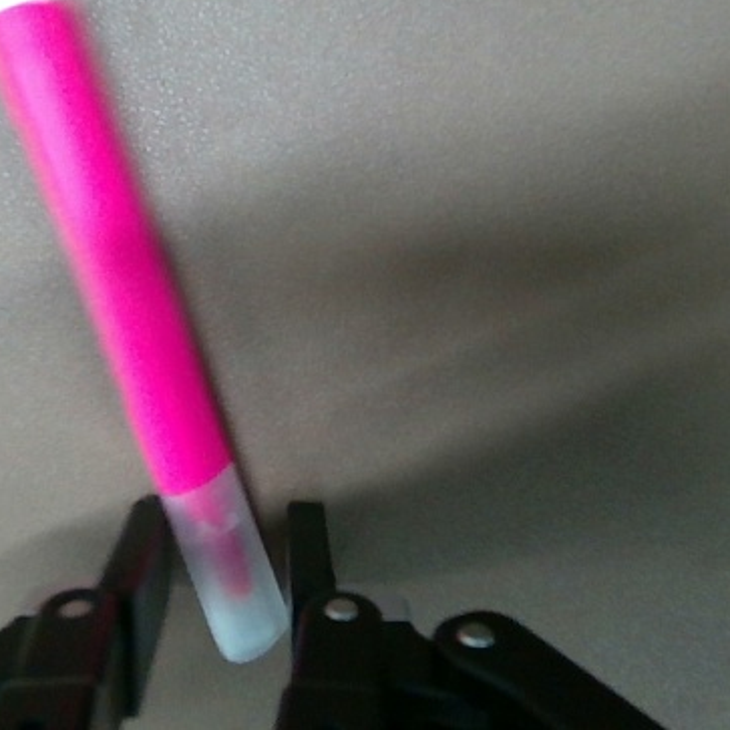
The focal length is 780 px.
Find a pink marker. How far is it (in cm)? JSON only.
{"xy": [29, 25], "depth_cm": 13.8}
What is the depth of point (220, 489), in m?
0.146
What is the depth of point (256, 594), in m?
0.150
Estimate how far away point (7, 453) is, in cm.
15.5
